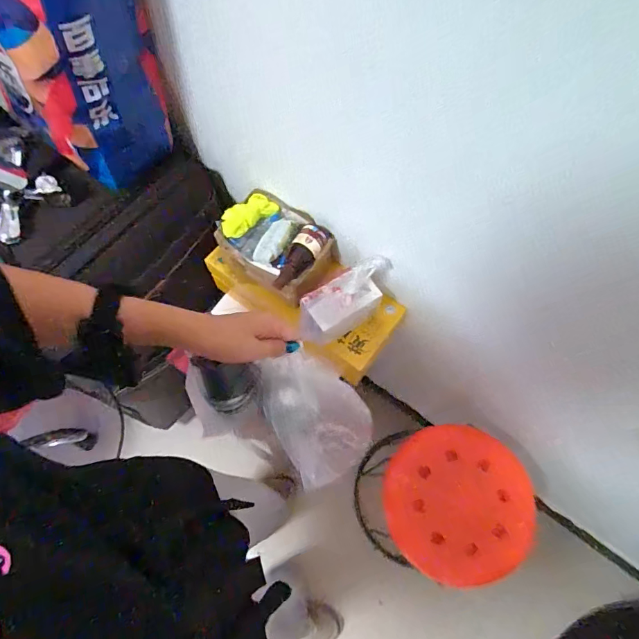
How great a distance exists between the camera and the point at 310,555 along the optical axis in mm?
1146

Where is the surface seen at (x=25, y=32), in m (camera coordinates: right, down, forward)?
(-0.336, -0.328, 0.495)

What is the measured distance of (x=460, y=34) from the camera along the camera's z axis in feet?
2.15

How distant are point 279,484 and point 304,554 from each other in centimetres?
19.9

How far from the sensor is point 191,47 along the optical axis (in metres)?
0.65

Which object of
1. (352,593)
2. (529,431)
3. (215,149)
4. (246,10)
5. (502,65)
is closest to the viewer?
(246,10)

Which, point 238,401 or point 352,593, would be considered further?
point 352,593

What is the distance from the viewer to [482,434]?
85.1 cm

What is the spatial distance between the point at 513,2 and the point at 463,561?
907 millimetres

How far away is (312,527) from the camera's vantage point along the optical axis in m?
1.15

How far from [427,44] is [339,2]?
5.95 inches

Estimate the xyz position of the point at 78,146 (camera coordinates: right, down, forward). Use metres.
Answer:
(-0.357, -0.257, 0.642)

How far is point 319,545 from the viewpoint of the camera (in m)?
1.15

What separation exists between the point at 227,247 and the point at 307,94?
305mm

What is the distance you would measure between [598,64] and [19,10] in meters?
0.79

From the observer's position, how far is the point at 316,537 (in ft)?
3.77

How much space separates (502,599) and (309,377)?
1168mm

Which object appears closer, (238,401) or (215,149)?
(238,401)

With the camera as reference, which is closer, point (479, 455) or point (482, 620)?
point (479, 455)

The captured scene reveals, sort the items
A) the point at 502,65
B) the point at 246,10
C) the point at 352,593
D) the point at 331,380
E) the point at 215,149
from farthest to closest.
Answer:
the point at 352,593 > the point at 215,149 > the point at 502,65 > the point at 246,10 > the point at 331,380

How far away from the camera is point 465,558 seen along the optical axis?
2.601ft

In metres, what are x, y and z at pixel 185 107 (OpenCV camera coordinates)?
(-0.232, -0.367, 0.750)

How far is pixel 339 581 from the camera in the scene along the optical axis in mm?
1138
